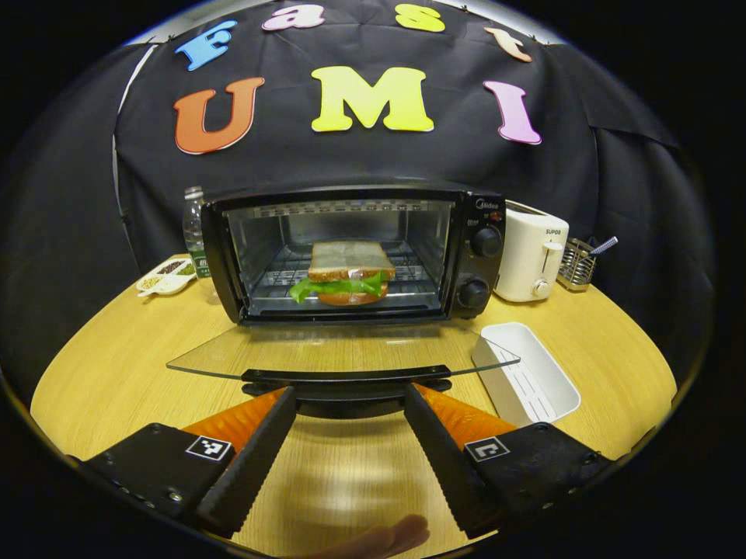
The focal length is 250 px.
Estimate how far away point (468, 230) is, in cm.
22.5
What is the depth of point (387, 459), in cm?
15.3
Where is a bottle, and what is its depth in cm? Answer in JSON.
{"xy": [193, 192], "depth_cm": 28.7}
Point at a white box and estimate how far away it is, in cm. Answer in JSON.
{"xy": [532, 390], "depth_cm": 18.5}
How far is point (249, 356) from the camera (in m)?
0.265
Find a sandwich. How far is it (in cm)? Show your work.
Location: (353, 270)
Edge pixels: (308, 273), (395, 273)
Size in pixels = 395 - 308 = 87 px
Physical size ~ 9.7 cm
Distance = focal length * physical size / size in pixels = 250 * 9.7 / 87 = 27.9 cm
